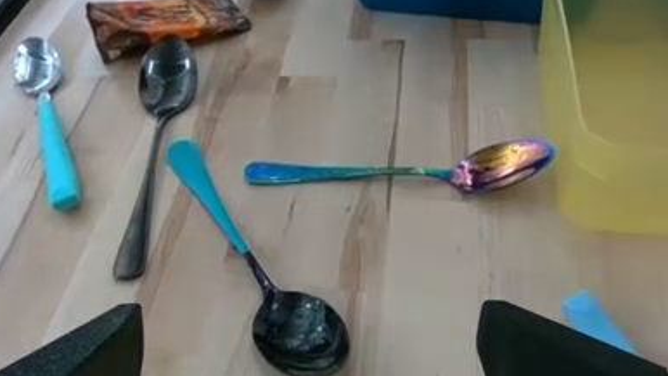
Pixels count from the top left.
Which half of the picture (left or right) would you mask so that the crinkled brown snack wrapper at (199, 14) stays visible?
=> Right.
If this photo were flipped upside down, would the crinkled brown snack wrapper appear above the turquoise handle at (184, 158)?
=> No.
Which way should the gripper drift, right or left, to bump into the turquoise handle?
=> Left.
